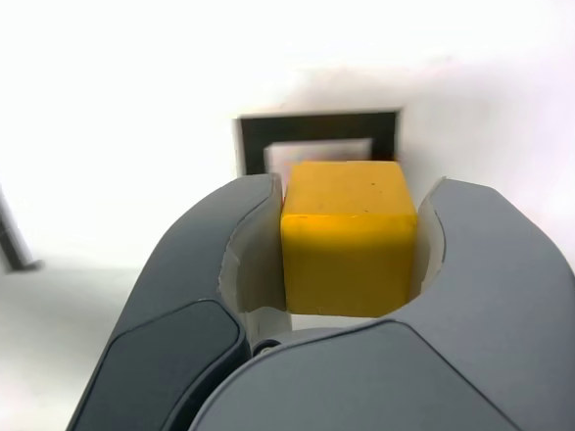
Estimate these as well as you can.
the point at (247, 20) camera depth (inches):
8.0
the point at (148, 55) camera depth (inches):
8.4
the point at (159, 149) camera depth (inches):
9.4
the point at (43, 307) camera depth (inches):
11.9
